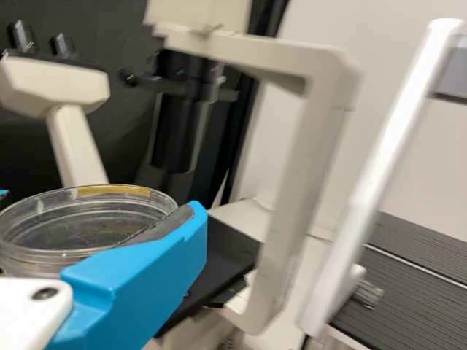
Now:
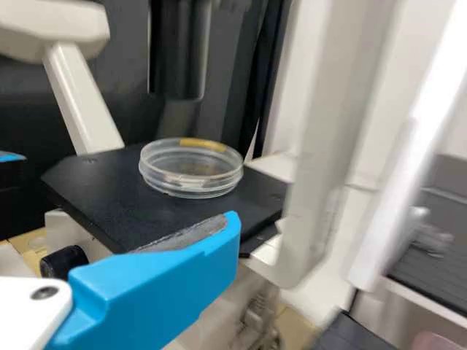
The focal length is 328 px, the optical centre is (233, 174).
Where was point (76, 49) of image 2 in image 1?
[80, 110]
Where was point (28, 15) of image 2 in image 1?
[43, 82]
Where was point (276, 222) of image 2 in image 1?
[245, 276]
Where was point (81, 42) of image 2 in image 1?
[84, 104]
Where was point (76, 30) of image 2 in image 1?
[81, 94]
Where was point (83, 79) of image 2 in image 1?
[83, 137]
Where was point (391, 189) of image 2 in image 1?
[334, 254]
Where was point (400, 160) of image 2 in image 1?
[341, 232]
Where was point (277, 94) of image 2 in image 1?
[246, 145]
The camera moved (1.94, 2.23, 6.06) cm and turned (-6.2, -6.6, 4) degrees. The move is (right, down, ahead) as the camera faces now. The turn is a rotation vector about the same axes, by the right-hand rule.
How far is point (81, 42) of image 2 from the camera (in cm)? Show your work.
In image 1: (84, 104)
Lens distortion: small
Without the rotation = (84, 104) rotated by (6.2, 6.6, -4) degrees = (119, 79)
Shift in x = 119 - 81 = 38 px
Pixels from centre = 119 - 233 = -114 px
Depth = (focal length * move right - pixels from centre * move ahead) / shift = (328 * 1.94 - (-114) * 6.06) / 38 = (636.32 - (-690.84)) / 38 = 1327.16 / 38 = 34.9 cm
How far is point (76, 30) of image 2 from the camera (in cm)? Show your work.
In image 1: (81, 94)
Lens distortion: small
Without the rotation = (81, 94) rotated by (6.2, 6.6, -4) degrees = (115, 69)
Shift in x = 115 - 76 = 39 px
Pixels from centre = 115 - 233 = -118 px
Depth = (focal length * move right - pixels from centre * move ahead) / shift = (328 * 1.94 - (-118) * 6.06) / 39 = (636.32 - (-715.08)) / 39 = 1351.4 / 39 = 34.7 cm
